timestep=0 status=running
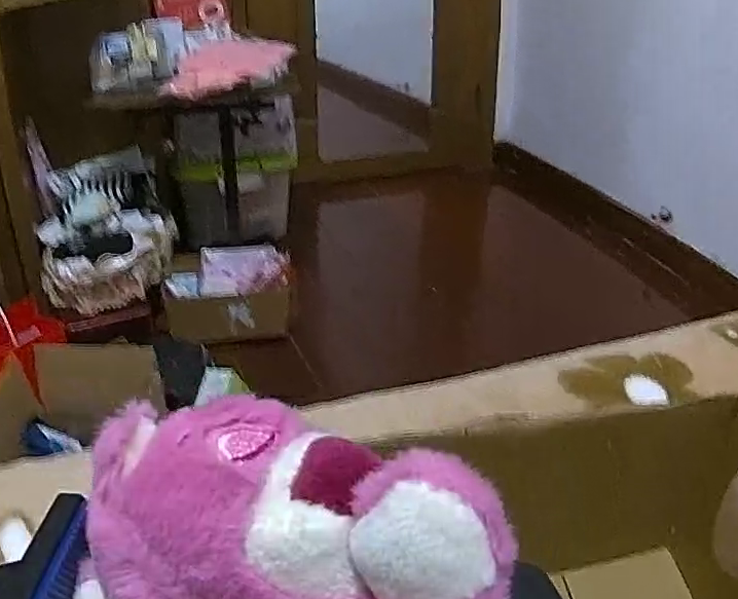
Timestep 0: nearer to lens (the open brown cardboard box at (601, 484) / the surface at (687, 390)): the open brown cardboard box at (601, 484)
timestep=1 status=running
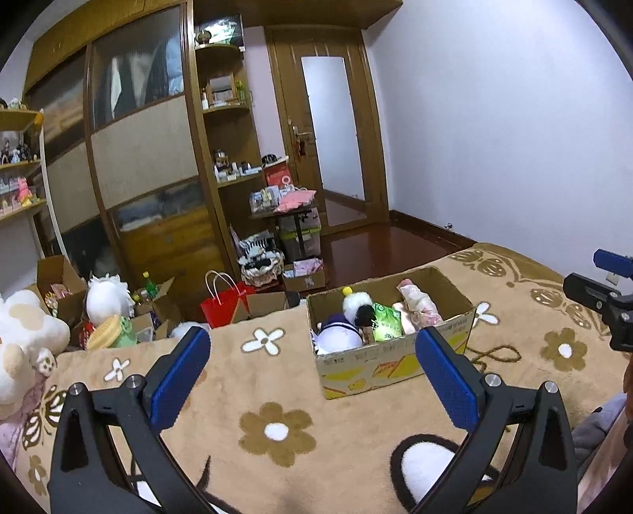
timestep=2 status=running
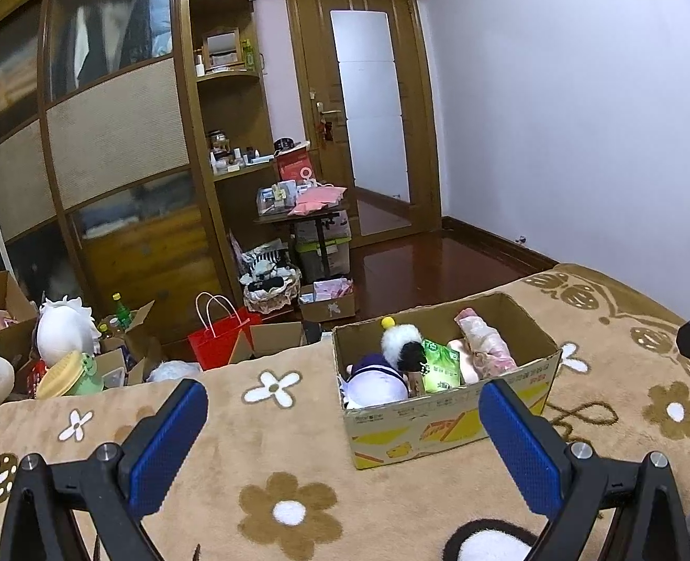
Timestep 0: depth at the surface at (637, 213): 1690 mm
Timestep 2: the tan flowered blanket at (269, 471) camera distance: 329 mm
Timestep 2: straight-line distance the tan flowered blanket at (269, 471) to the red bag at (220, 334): 690 mm
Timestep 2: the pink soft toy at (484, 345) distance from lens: 342 mm
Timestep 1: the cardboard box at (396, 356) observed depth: 298 mm
